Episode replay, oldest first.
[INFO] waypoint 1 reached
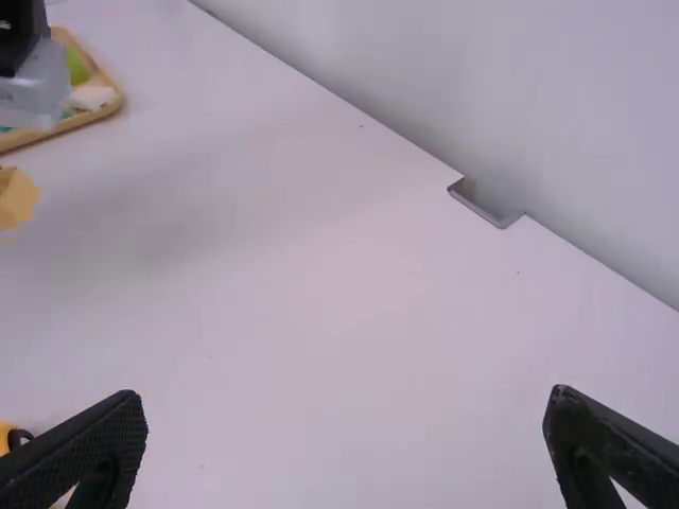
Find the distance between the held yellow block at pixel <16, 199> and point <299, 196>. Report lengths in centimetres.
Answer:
20.3cm
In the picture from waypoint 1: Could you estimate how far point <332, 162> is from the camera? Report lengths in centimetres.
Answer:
40.2cm
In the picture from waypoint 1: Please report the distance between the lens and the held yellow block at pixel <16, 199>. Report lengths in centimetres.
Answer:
23.8cm
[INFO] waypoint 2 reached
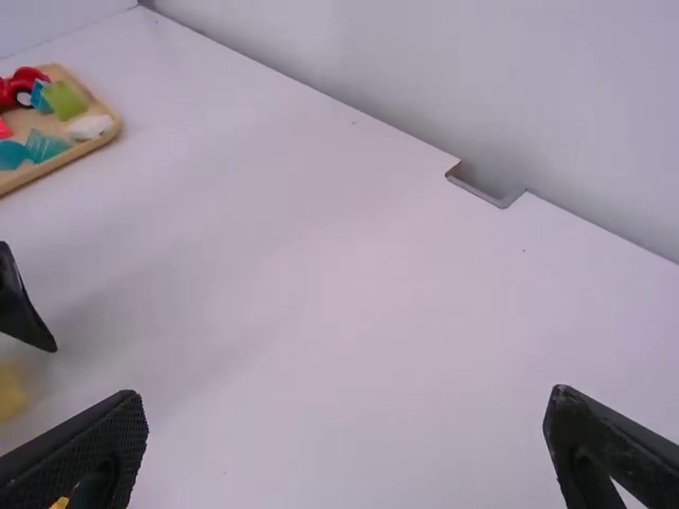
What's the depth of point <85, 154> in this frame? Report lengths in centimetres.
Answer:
46.1cm
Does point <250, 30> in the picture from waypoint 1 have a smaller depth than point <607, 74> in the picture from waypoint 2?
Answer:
No
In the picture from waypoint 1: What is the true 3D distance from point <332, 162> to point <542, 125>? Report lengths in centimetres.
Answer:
18.4cm
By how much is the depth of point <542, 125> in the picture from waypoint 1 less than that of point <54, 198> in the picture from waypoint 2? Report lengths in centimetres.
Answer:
8.8cm
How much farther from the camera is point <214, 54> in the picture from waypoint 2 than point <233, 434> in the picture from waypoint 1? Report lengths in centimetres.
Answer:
34.7cm
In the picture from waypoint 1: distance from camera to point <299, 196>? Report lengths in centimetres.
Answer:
37.1cm
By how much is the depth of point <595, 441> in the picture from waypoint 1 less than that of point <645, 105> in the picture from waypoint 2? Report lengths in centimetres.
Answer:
19.2cm
